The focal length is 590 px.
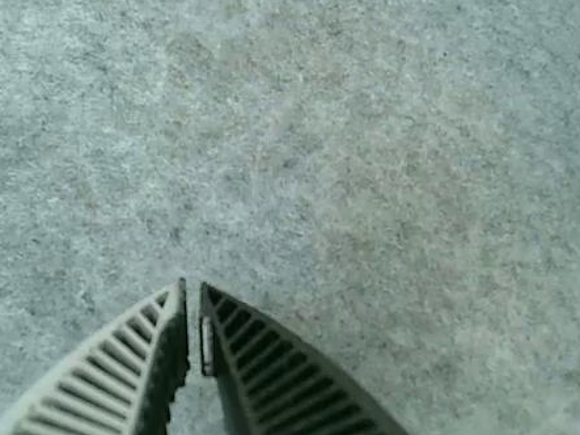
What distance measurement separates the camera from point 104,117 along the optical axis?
0.180 metres

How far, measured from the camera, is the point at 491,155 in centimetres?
21.4

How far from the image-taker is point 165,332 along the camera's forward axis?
113 millimetres

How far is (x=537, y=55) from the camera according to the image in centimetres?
23.3

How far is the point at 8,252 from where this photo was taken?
0.162m

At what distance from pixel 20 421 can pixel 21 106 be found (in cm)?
11.5

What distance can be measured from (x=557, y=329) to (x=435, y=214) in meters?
0.055

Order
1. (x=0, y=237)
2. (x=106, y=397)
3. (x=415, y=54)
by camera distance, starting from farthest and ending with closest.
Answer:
(x=415, y=54)
(x=0, y=237)
(x=106, y=397)

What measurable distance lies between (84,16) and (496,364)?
0.567 feet

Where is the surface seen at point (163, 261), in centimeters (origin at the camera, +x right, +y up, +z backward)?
(-3.7, -1.3, -17.2)

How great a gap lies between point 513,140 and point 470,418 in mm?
99

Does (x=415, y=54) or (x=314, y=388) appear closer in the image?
(x=314, y=388)

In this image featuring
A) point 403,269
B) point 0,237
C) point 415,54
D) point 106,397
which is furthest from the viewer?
point 415,54

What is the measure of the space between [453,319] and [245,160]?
83 mm

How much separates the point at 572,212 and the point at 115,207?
158 millimetres

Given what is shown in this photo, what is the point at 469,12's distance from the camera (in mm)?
231

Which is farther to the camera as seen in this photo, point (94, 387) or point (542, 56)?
point (542, 56)

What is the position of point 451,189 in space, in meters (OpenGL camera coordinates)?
(0.055, 0.010, -0.205)

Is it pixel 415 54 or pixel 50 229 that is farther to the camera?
pixel 415 54

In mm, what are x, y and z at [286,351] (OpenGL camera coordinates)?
(-1, -25, -110)

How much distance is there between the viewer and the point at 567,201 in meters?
0.217

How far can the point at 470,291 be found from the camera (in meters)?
0.196

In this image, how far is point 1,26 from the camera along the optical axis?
0.180 metres
